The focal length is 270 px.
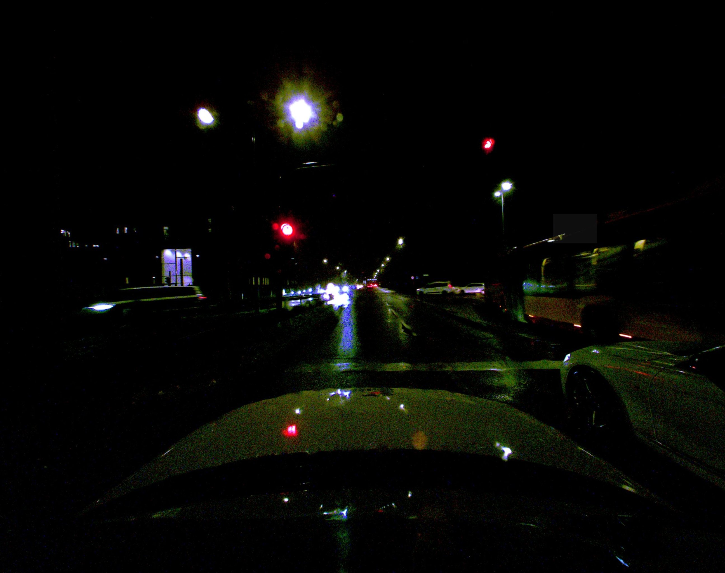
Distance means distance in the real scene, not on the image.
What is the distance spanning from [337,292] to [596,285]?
45.4 m

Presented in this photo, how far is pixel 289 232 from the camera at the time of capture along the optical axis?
28.9 ft

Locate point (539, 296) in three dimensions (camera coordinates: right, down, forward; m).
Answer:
(5.30, 0.34, 8.36)

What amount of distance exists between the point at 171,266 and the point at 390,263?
1934 inches

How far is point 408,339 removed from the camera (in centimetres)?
766

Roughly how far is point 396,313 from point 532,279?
276 inches

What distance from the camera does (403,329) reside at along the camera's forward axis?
9.36 m

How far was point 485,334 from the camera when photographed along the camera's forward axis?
8.18m

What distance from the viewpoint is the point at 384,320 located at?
12103 mm

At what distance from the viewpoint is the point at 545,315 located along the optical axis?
26.7ft

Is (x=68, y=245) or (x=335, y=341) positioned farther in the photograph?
(x=335, y=341)

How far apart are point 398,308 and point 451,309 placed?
326 centimetres

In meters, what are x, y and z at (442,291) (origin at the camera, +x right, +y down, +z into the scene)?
(9.30, 0.79, 33.77)

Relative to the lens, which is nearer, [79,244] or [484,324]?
[79,244]

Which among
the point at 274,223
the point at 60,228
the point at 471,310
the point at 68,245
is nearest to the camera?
the point at 60,228

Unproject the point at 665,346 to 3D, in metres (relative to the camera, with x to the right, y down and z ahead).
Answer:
(2.66, 0.54, 2.42)

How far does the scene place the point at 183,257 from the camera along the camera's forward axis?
2862cm

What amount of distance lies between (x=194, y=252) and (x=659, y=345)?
165 feet

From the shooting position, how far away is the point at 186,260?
1130 inches

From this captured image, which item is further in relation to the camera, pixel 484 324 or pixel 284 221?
pixel 484 324

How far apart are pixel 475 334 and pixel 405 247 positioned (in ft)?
169

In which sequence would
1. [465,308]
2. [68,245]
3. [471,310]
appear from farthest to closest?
[465,308] → [471,310] → [68,245]

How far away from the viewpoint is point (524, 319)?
942cm
